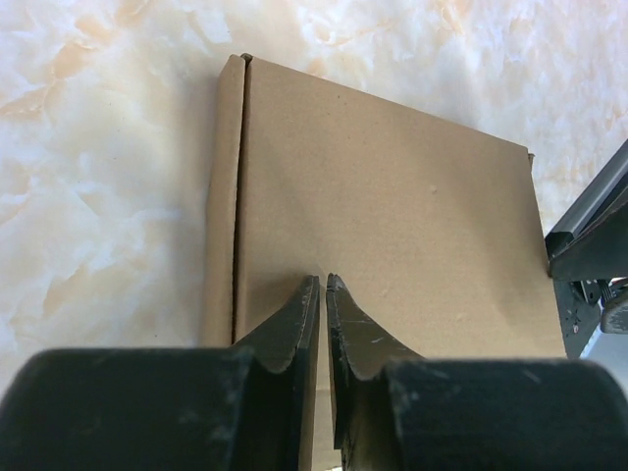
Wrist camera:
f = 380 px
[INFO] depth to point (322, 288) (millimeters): 153
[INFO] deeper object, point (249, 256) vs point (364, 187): point (364, 187)
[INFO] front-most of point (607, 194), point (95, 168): point (95, 168)
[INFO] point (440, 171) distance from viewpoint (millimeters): 196
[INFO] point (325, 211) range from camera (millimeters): 159
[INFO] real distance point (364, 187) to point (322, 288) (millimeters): 50
